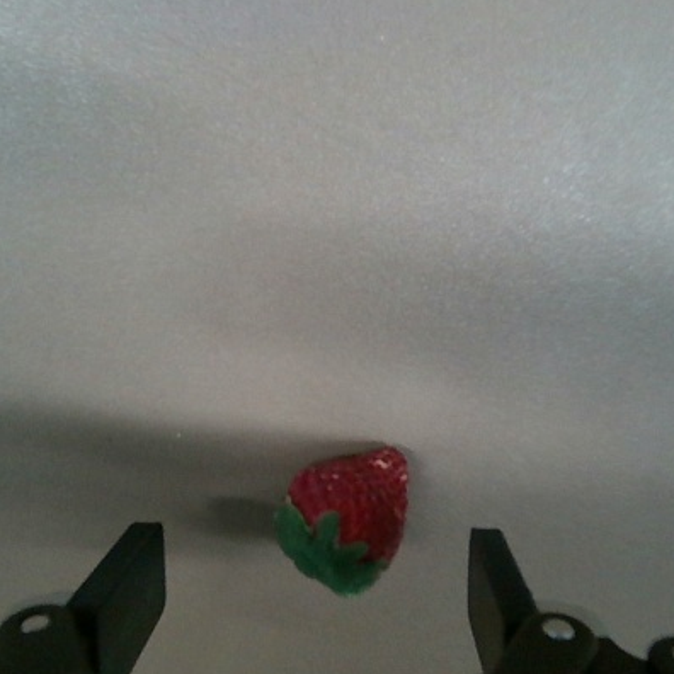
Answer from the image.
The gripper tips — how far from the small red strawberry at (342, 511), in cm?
2.1 cm
